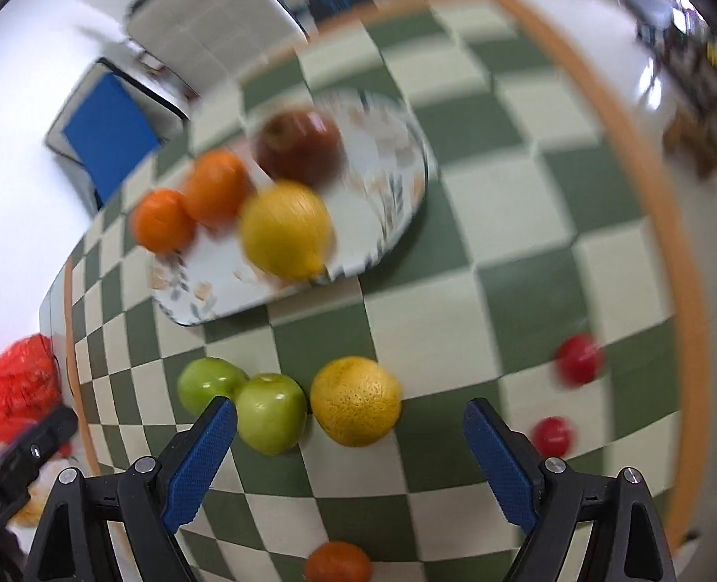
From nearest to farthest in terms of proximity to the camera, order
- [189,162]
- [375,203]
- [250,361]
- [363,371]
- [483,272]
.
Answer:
[363,371], [483,272], [375,203], [250,361], [189,162]

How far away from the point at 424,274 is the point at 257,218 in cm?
11.8

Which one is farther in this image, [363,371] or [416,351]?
[416,351]

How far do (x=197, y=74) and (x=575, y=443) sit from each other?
1.205m

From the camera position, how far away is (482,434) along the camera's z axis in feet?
0.297

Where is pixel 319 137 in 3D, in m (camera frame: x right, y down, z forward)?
(-0.026, -0.106, 0.193)

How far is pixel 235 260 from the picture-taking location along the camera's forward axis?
259 millimetres

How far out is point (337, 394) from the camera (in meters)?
0.171

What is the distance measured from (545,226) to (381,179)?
0.412 ft

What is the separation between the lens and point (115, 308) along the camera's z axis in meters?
0.339

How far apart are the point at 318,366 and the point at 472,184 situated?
18.2 cm

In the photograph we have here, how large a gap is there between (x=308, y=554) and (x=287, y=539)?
26mm

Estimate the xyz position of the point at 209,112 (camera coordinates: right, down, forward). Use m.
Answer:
(-0.189, -0.237, 0.317)

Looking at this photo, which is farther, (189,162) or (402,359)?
(189,162)

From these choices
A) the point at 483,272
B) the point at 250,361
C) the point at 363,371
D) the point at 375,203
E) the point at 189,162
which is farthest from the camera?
the point at 189,162

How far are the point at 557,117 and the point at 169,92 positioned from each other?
6.948 feet

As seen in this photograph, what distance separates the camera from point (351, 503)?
0.210m

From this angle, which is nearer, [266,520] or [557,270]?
[557,270]

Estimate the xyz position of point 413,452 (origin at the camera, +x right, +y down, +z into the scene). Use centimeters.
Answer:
(4.1, 11.7, 20.2)

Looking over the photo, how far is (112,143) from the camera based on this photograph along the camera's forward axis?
659 mm

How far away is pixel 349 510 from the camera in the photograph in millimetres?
210

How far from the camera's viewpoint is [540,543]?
0.040 metres

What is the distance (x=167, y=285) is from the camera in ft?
0.890
